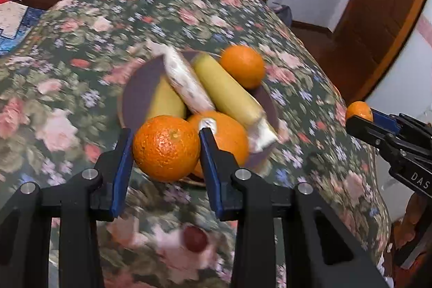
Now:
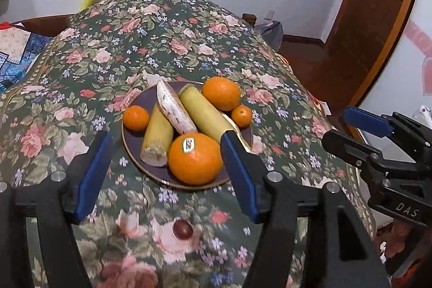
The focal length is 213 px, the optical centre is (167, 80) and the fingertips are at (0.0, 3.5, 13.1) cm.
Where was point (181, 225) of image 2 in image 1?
[192, 234]
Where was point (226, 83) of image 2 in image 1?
[249, 53]
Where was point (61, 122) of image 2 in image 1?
[45, 96]
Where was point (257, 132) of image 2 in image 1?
[282, 115]
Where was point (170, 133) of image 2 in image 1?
[180, 110]
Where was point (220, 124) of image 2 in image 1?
[243, 103]
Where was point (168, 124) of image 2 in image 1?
[177, 99]
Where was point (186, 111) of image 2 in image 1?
[202, 84]
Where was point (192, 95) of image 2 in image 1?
[209, 64]
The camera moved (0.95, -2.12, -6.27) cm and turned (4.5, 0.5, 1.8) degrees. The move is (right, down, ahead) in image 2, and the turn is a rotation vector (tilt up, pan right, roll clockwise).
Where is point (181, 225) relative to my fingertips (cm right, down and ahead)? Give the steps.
Match in image 1: (192, 234)
Lens distortion: large, but it mostly cancels out here
Corrected for the turn = (192, 234) rotated by (-4.5, -0.5, -1.8) degrees = (197, 260)
Shift in y = 260 - 225 = 35 px
Pixels from centre = 260 - 80 = 180 px
Depth = (focal length · move down - pixels from centre · move ahead) / shift = (213 · (-2.12) - 180 · (-6.27)) / 35 = (-451.56 - (-1128.6)) / 35 = 677.04 / 35 = 19.3 cm
Right of the camera ≈ 1.5 cm
Down from the camera ≈ 15.9 cm
Offset = (right, down, depth) - fingertips = (1.5, 15.9, 19.3) - (0.0, 3.5, 13.1) = (1.5, 12.4, 6.2) cm
Between the fingers? no
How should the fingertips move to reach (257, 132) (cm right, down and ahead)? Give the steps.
Match in image 1: (282, 115)
Lens distortion: too large to triangulate
Depth ≈ 32.0 cm
Right of the camera ≈ 14.7 cm
Down from the camera ≈ 8.5 cm
Offset = (right, down, depth) - fingertips = (14.7, 8.5, 32.0) - (0.0, 3.5, 13.1) = (14.7, 5.0, 18.9) cm
Between the fingers? no
